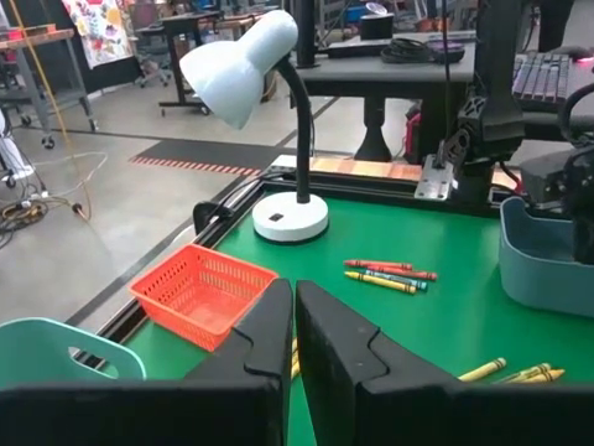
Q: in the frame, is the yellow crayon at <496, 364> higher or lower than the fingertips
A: lower
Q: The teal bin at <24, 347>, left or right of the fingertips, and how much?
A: 22.3 centimetres to the left
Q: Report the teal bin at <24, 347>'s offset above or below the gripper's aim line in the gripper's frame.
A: 17.2 centimetres down
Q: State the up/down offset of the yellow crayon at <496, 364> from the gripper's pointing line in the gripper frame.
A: 20.9 centimetres down
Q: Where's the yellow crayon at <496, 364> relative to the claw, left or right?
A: right
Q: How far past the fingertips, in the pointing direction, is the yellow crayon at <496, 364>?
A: approximately 22.9 centimetres
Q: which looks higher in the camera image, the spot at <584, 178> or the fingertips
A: the spot at <584, 178>
